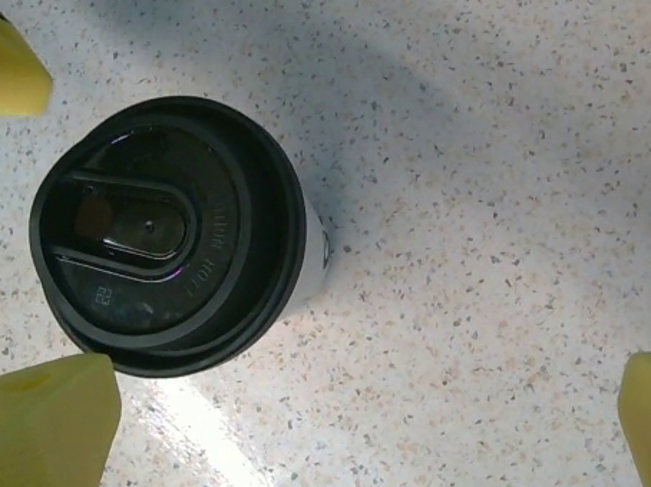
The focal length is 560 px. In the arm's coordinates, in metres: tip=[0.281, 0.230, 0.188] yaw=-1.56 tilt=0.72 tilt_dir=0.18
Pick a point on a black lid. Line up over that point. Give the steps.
Black lid: at (167, 228)
Where the gripper would land: (421, 337)
Offset right in the picture ≈ -0.068 m
Offset up in the picture ≈ 0.036 m
Picture right, in the arm's axes = (cos(yaw), sin(yaw)) = (cos(-1.56), sin(-1.56)) = (0.011, -1.000)
Picture up, in the arm's axes = (-sin(yaw), cos(yaw)) = (1.000, 0.011)
Move = offset right × picture right + offset up × picture up = -0.068 × (0.011, -1.000) + 0.036 × (1.000, 0.011) = (0.035, 0.068) m
Target = tip + move = (0.281, 0.230) + (0.035, 0.068) = (0.316, 0.298) m
Distance to move = √(0.035² + 0.068²) = 0.076 m
Lined up before moving (within 0.02 m)? 0.076 ≥ 0.02, so no
